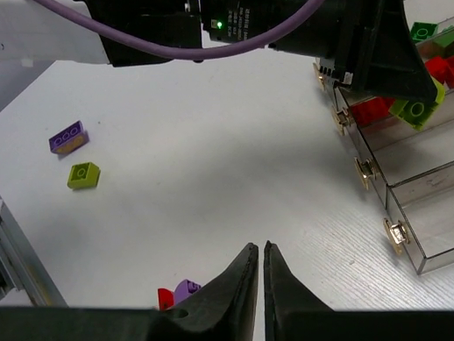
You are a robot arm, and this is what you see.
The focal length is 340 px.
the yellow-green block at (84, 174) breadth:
1.8 inches
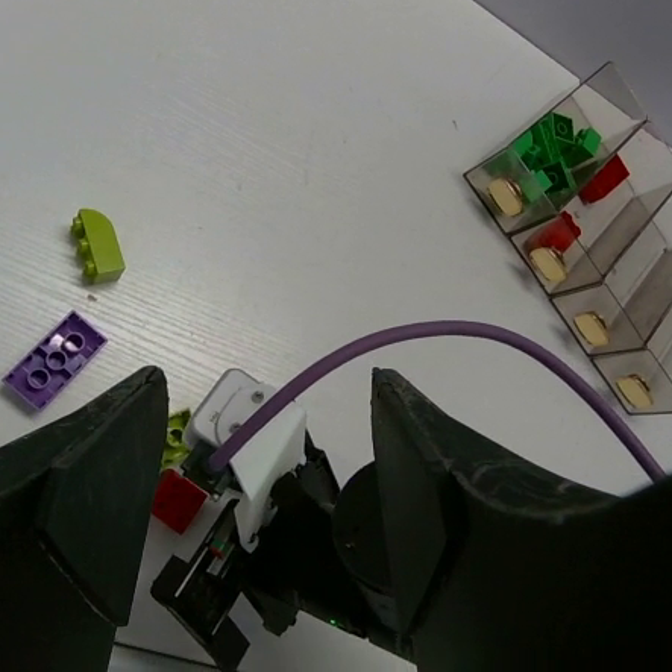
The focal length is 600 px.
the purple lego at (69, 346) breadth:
1.2 inches
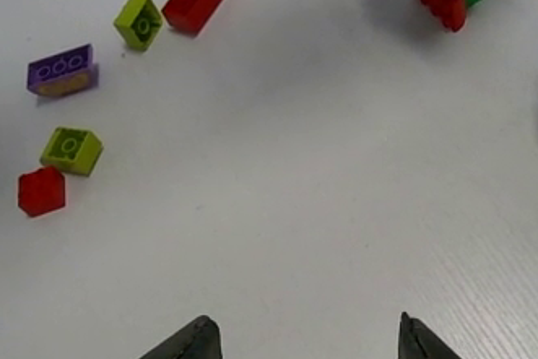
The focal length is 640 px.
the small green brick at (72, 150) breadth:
1.7 inches
